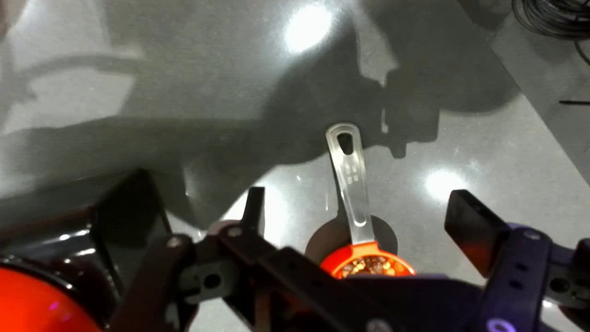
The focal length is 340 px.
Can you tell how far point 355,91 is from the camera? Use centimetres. Around 20.1 cm.
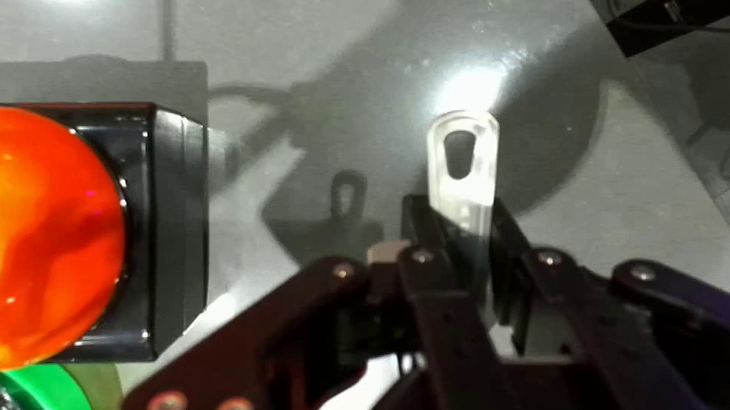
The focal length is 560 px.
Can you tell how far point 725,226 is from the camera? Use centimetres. Around 28.2 cm.
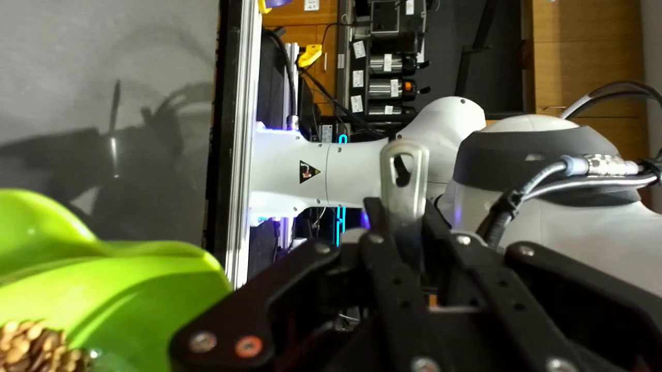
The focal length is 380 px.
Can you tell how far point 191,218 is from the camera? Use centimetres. Around 32.7 cm.
